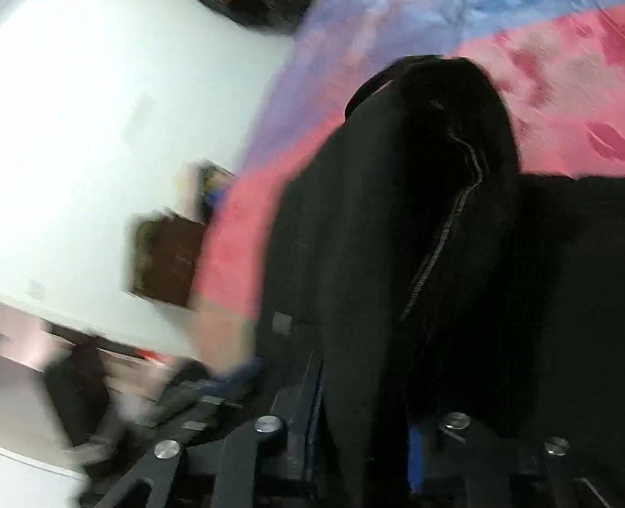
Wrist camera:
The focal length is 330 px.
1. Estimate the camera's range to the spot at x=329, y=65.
0.48 m.
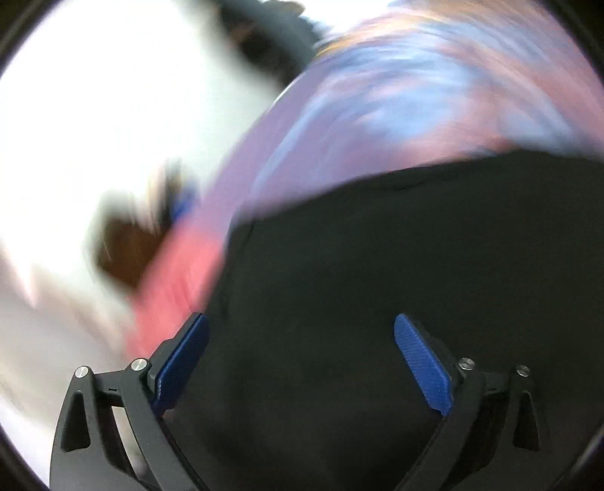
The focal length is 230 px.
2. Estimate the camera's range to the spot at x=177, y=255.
0.29 m.
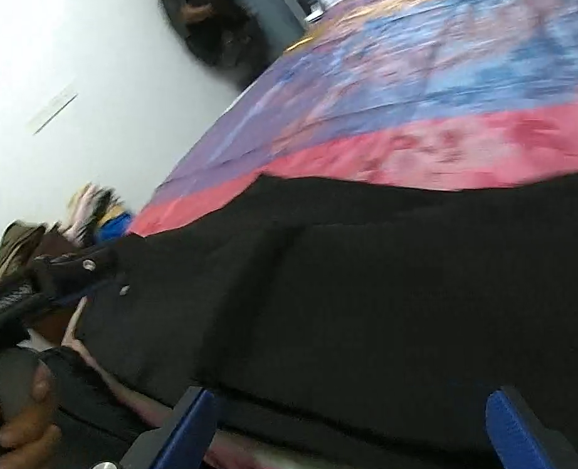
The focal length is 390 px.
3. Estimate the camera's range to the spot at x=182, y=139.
2.63 m.
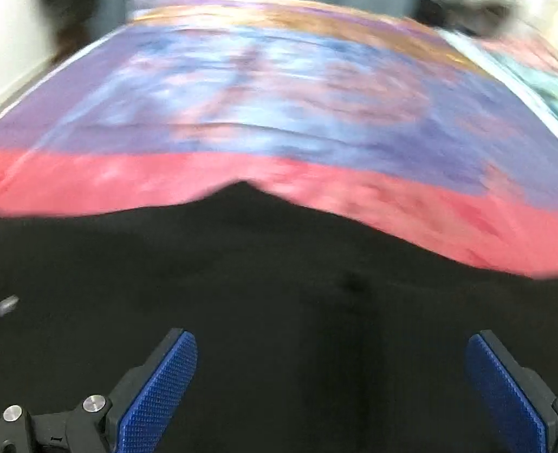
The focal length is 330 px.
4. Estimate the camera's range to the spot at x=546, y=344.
0.18 m.
